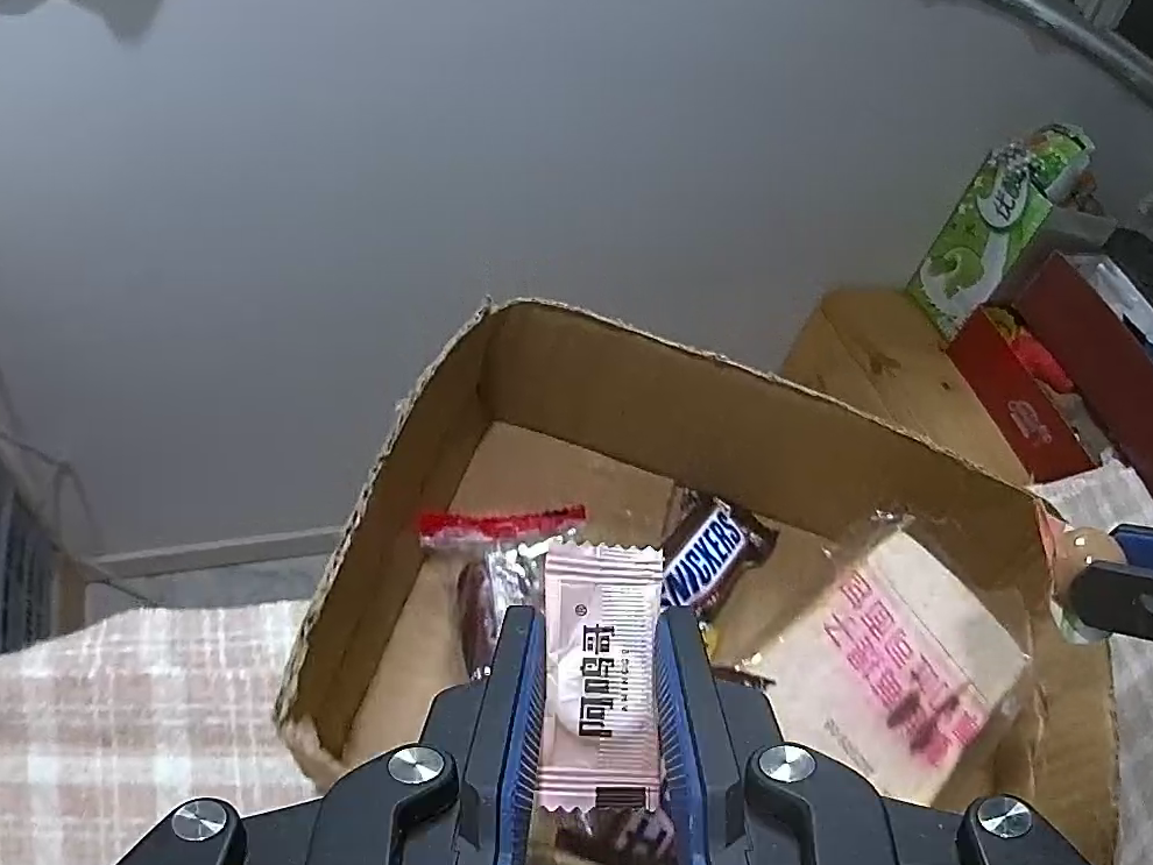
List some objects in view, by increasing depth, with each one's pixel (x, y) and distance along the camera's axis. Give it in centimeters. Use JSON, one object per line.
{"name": "white pink snack package", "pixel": [600, 749], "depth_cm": 11.0}
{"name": "white pink snack package", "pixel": [899, 667], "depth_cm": 21.2}
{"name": "red clear snack packet", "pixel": [438, 530], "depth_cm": 22.9}
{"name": "red box", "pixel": [1031, 423], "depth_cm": 72.7}
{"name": "green milk carton", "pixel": [996, 219], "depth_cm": 74.6}

